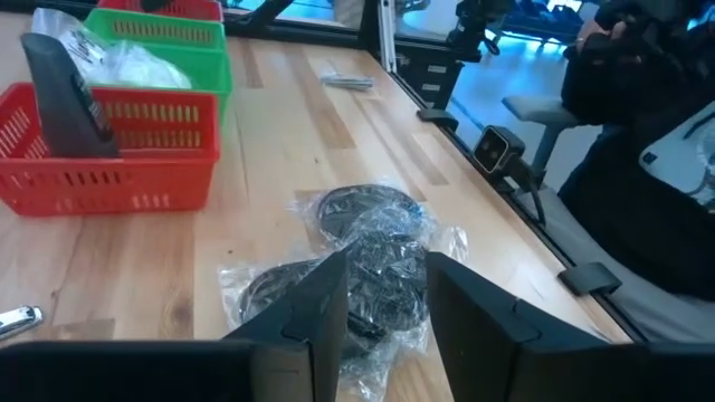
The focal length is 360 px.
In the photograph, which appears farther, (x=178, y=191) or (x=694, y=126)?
(x=694, y=126)

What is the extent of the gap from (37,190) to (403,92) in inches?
19.43

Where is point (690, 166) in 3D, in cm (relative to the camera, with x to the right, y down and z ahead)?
(60.2, -6.8, 65.0)

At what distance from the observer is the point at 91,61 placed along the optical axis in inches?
12.77

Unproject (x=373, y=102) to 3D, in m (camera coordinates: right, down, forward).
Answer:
(0.021, -0.153, 0.542)

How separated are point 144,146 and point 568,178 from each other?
3.028ft

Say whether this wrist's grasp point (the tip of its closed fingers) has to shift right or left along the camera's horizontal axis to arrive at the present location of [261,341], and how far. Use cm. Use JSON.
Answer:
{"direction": "left", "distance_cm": 2.5}

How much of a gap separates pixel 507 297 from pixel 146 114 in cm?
35.4

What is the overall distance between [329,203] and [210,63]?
0.24 m

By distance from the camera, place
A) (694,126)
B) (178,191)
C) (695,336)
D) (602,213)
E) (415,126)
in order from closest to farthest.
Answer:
(178,191)
(415,126)
(695,336)
(694,126)
(602,213)

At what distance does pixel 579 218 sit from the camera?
2.690 feet

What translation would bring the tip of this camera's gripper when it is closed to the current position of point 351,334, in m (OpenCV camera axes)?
(-0.015, 0.058, 0.105)

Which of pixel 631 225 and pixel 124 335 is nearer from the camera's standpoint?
pixel 124 335

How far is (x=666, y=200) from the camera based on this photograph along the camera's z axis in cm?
67.0

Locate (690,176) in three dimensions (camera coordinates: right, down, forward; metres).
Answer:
(0.599, -0.050, 0.647)

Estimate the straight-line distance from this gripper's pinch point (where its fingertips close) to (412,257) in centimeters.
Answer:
15.6

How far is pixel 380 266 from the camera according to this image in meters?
0.25

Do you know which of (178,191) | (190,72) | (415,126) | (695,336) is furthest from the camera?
(695,336)

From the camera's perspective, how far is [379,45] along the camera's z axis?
0.71 meters

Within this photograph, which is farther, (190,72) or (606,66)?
(606,66)

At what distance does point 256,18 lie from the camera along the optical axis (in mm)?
643

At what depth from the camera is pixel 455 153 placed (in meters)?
0.47

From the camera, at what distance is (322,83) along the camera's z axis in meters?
0.56

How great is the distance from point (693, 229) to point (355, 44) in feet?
2.32

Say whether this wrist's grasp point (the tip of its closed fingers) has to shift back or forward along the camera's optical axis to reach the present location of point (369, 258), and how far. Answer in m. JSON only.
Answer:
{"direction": "forward", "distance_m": 0.140}

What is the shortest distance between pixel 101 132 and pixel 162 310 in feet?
0.47

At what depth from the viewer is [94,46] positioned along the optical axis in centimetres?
34.2
